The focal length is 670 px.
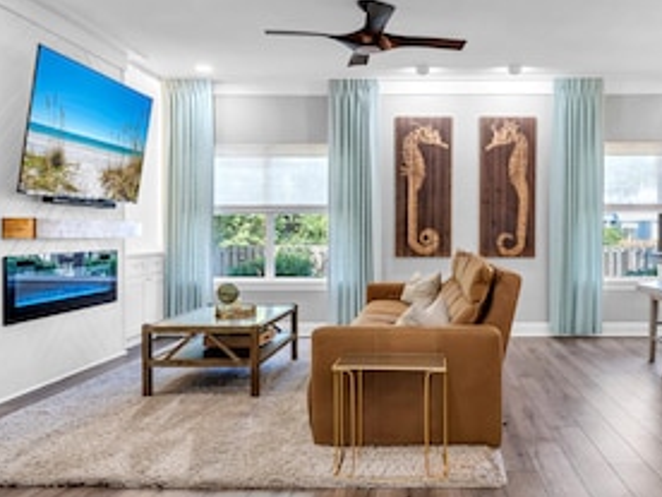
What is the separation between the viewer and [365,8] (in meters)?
4.43

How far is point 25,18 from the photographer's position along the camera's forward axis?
492cm

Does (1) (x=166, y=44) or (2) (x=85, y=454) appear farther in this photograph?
(1) (x=166, y=44)

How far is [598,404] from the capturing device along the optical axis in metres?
4.09

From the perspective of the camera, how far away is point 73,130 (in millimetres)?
5224

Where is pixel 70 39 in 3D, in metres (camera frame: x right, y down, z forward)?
(-1.88, -1.57, 5.45)

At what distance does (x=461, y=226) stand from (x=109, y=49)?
3576 millimetres

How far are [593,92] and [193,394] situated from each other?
4.70 m

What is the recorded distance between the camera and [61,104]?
5.05m

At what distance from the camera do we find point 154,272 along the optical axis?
23.5 feet

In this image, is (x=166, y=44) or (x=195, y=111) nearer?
(x=166, y=44)

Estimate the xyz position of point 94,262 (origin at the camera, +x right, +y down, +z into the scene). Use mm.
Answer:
(-1807, 110, 5774)

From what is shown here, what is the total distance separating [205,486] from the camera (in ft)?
10.1

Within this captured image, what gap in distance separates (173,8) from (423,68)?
2.38 metres

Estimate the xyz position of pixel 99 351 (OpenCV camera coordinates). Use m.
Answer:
(-1.79, 0.83, 5.85)

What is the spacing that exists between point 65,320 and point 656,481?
425 cm

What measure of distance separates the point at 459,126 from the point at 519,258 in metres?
1.50

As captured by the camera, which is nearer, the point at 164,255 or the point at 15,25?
the point at 15,25

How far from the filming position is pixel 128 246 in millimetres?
6832

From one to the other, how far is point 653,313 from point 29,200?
4.84m

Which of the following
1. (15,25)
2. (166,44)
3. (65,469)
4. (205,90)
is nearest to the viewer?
(65,469)

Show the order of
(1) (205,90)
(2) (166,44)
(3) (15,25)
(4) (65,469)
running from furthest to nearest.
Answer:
(1) (205,90) > (2) (166,44) > (3) (15,25) > (4) (65,469)

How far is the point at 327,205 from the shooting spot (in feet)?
23.5
